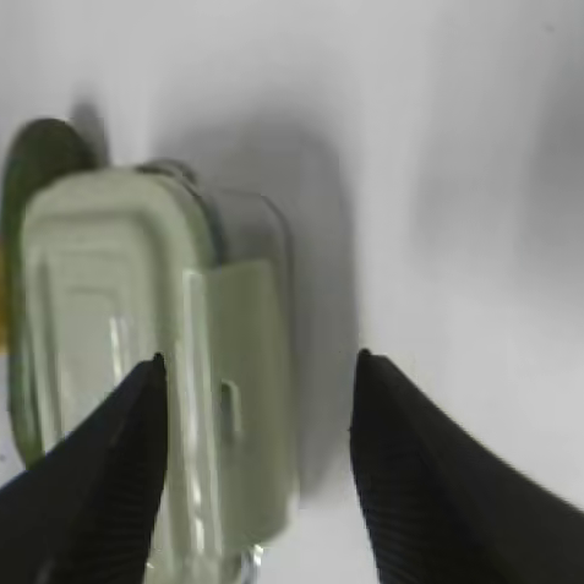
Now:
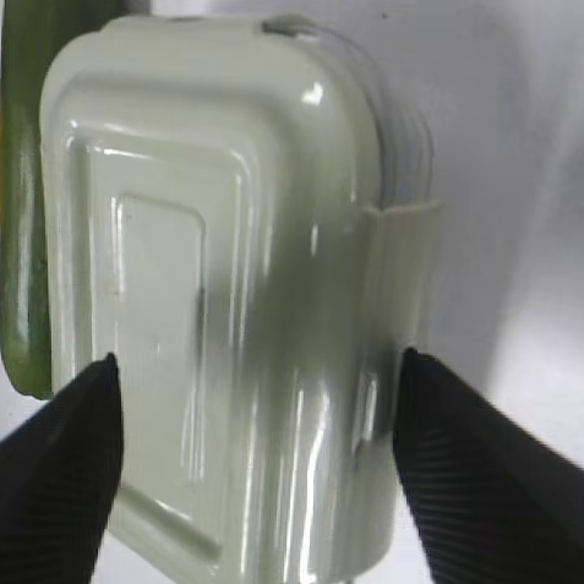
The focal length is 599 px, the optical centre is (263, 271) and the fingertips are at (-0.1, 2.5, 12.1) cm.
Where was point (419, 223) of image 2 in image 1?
[244, 277]
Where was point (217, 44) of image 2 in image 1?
[111, 184]
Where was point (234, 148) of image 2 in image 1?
[124, 246]
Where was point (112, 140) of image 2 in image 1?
[60, 256]
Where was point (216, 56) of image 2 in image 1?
[110, 191]
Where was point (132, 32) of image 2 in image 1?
[67, 184]
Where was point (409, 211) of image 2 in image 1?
[235, 269]
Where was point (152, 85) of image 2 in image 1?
[78, 215]
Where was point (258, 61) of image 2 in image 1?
[132, 191]
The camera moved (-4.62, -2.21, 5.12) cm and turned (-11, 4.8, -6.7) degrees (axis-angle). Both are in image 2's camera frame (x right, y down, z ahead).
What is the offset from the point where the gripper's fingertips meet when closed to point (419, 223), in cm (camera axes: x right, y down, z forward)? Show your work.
Match in image 1: (244, 277)
Lens distortion: small
Corrected for the turn = (244, 277) rotated by (11, -4.8, 6.7) degrees = (199, 155)
Parallax in x = 199 - 419 = -220 px
Pixels from centre = 199 - 263 = -64 px
Depth = (focal length · move right - pixels from centre · move ahead) / parallax = (599 · (-4.62) - (-64) · 5.12) / (-220) = (-2767.38 - (-327.68)) / (-220) = -2439.7 / (-220) = 11.1 cm
Right of the camera = (x - centre x) · depth / focal length = (419 - 263) · 11.1 / 599 = 2.9 cm
Down from the camera = (y - centre y) · depth / focal length = (223 - 271) · 11.1 / 599 = -0.9 cm
Offset = (right, down, depth) - fingertips = (2.9, -0.9, 11.1) - (-0.1, 2.5, 12.1) = (3.0, -3.4, -1.0) cm
Between the fingers? no
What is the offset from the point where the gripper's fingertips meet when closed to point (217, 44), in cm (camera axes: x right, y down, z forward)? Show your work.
Match in image 1: (111, 184)
Lens distortion: small
Corrected for the turn = (111, 184) rotated by (11, -4.8, 6.7) degrees = (66, 36)
Parallax in x = 66 - 217 = -151 px
Pixels from centre = 66 - 263 = -197 px
Depth = (focal length · move right - pixels from centre · move ahead) / parallax = (599 · (-4.62) - (-197) · 5.12) / (-151) = (-2767.38 - (-1008.64)) / (-151) = -1758.74 / (-151) = 11.6 cm
Right of the camera = (x - centre x) · depth / focal length = (217 - 263) · 11.6 / 599 = -0.9 cm
Down from the camera = (y - centre y) · depth / focal length = (44 - 271) · 11.6 / 599 = -4.4 cm
Offset = (right, down, depth) - fingertips = (-0.9, -4.4, 11.6) - (-0.1, 2.5, 12.1) = (-0.8, -6.9, -0.5) cm
Between the fingers? no
